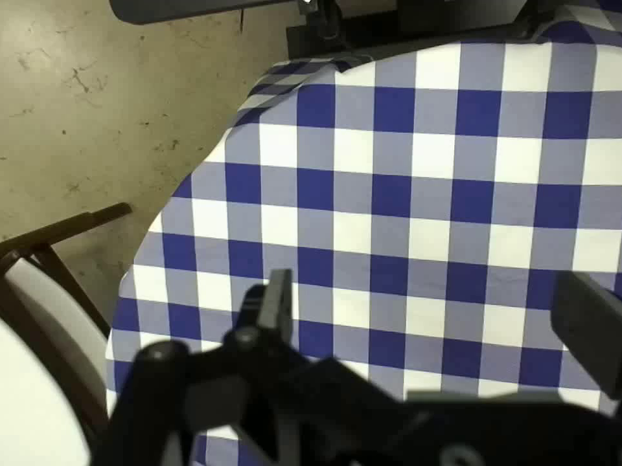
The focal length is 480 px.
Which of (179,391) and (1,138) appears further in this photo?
(1,138)

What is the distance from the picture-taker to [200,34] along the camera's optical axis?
127.4cm

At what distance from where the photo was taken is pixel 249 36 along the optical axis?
1.246m

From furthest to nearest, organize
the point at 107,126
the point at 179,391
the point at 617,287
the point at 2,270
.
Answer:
the point at 107,126
the point at 2,270
the point at 617,287
the point at 179,391

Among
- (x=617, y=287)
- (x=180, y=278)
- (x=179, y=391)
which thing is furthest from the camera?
(x=180, y=278)

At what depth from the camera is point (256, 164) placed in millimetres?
515

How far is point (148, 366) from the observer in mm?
104

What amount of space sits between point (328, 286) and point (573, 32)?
347 mm

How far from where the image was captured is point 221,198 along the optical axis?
534 mm

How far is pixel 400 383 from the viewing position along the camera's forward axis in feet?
1.750

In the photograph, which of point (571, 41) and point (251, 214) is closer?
point (571, 41)

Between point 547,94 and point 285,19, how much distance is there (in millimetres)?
927

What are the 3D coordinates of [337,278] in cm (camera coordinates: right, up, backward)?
(2.9, -5.0, -52.4)

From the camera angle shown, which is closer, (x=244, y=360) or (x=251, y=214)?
(x=244, y=360)

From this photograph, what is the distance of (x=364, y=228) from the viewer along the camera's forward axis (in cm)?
50.3

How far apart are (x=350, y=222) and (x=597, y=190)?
0.241 metres

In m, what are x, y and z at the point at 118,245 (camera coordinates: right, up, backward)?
(-0.593, -0.039, -1.493)

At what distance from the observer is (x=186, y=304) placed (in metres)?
0.575

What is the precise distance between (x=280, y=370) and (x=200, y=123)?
132.0 cm

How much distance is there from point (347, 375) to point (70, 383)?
998 mm

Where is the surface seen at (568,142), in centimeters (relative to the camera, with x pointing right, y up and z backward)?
(24.2, 8.6, -43.8)

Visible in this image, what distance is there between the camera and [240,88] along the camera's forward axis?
128.9 centimetres

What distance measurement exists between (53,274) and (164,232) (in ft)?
2.144
